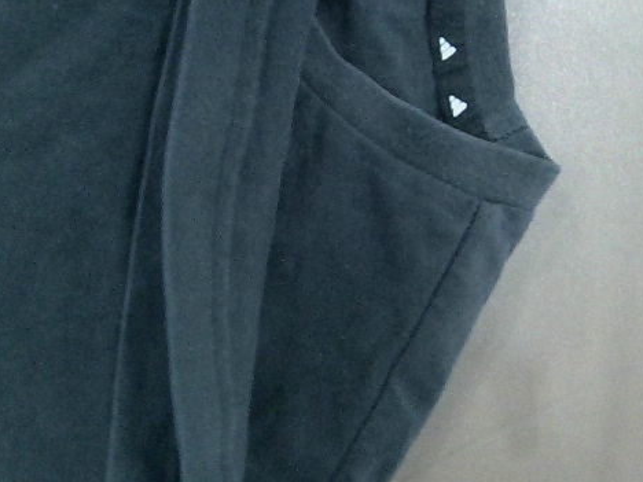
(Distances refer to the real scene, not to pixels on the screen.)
The spot at (598, 179) to the spot at (367, 449), how far? -> About 0.107 m, straight-line.
The spot at (491, 339) is how far from the camera? -> I'd say 0.181 m.
Depth estimate for the spot at (598, 179), please. -> I'd say 0.193 m.
For the log: distance between the spot at (39, 367) and the spot at (307, 464)? -> 0.070 m or so.
What's the depth of the spot at (367, 449) in this frame? -> Approximately 0.166 m.
Quick check: how far is the spot at (491, 339) from the spot at (140, 357)? -> Around 0.095 m.
Need depth of the spot at (140, 357) from the camera. -> Somewhere near 0.162 m.
